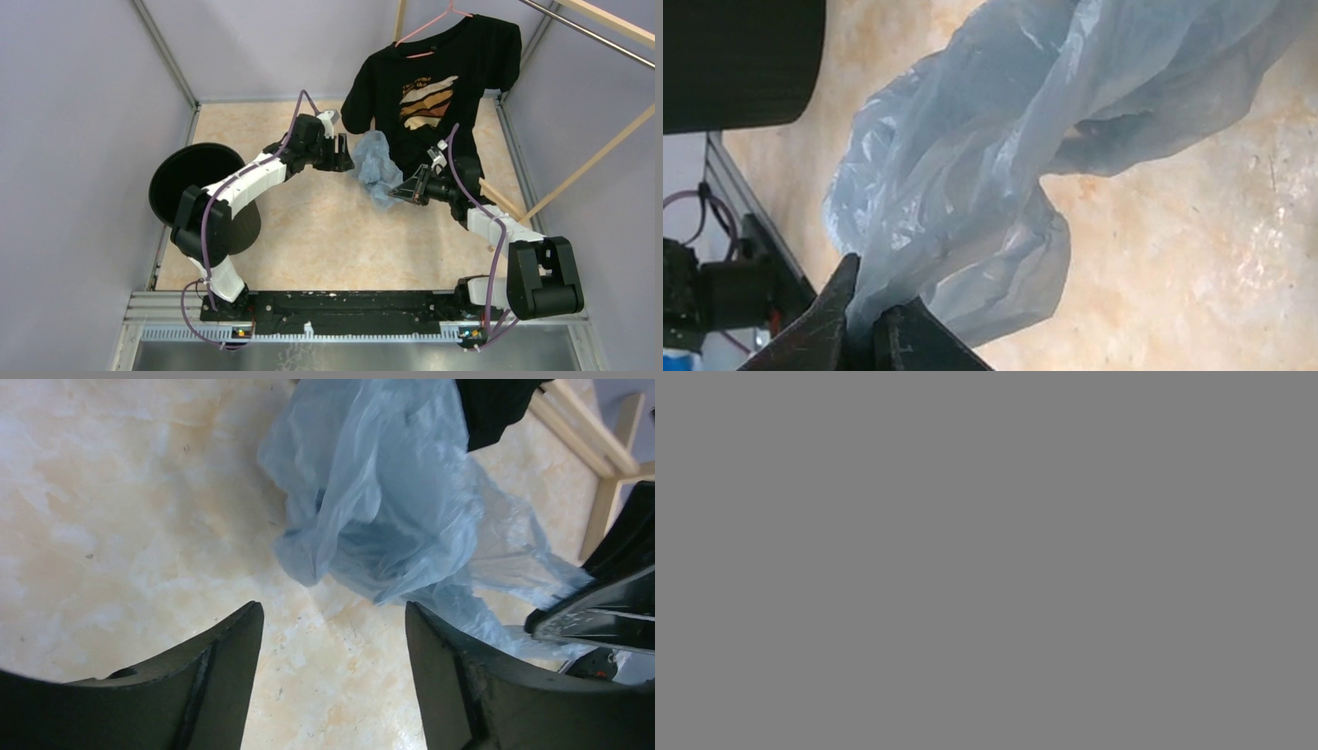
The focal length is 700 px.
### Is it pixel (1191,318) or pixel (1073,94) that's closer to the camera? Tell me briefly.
Going with pixel (1073,94).

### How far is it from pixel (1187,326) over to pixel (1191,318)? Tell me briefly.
About 0.4 cm apart.

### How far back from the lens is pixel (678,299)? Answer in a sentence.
I'd say 53.2 cm.

